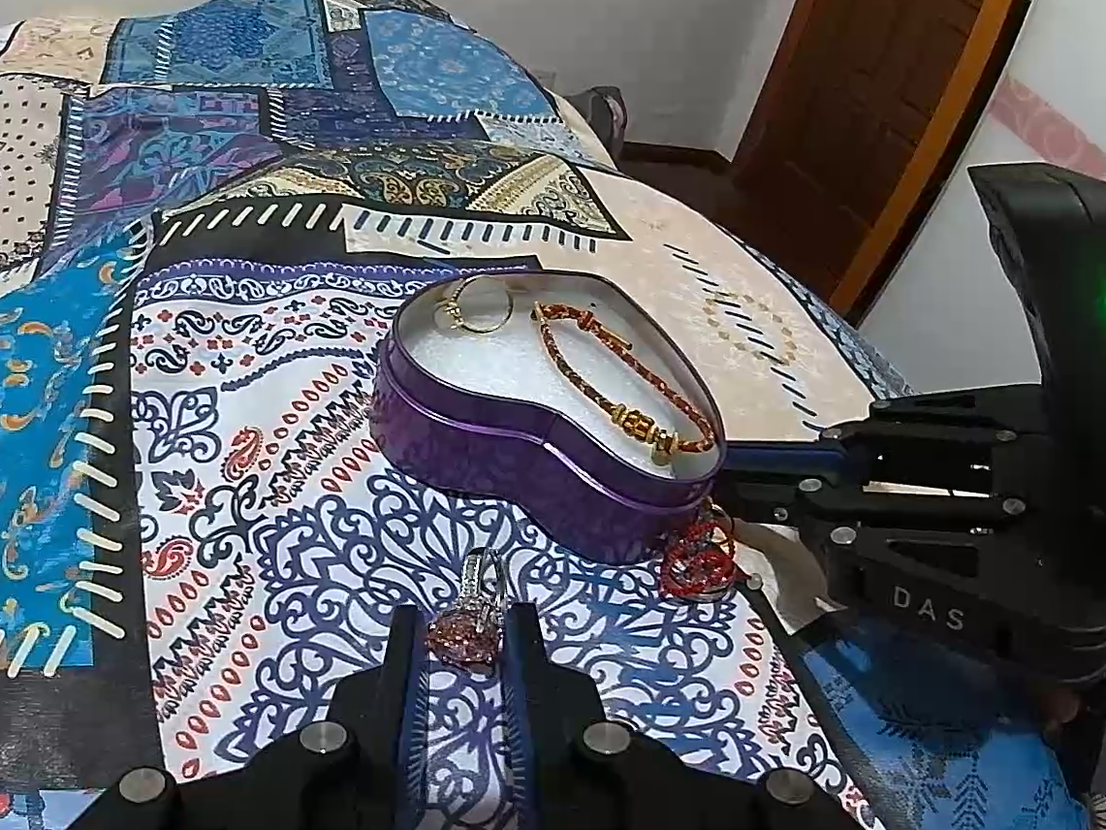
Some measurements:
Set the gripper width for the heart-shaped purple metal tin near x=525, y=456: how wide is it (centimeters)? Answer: 9.9 centimeters.
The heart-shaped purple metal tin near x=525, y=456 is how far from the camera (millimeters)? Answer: 153 millimeters.
